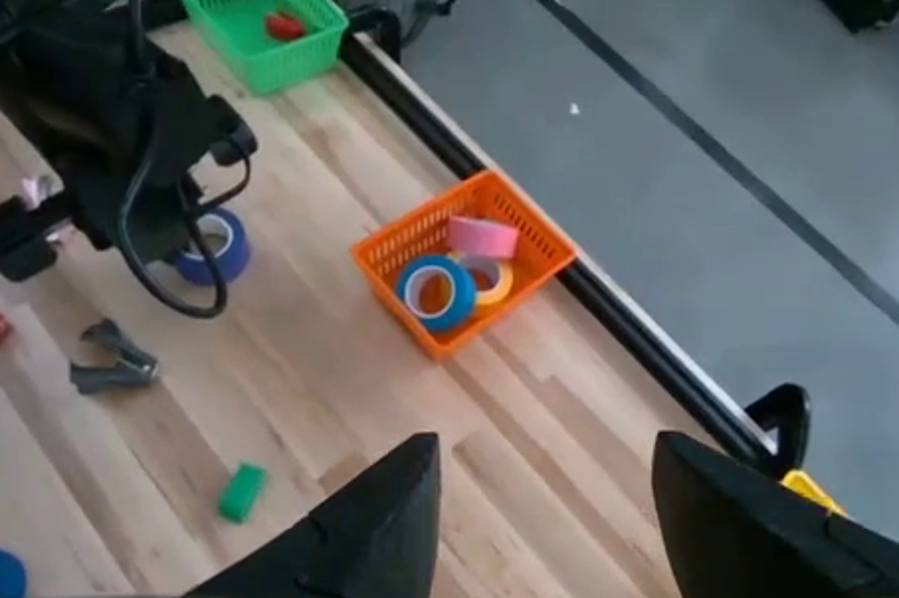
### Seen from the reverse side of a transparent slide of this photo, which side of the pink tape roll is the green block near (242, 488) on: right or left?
Right.

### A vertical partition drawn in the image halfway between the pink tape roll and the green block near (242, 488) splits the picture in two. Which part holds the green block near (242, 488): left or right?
Left.

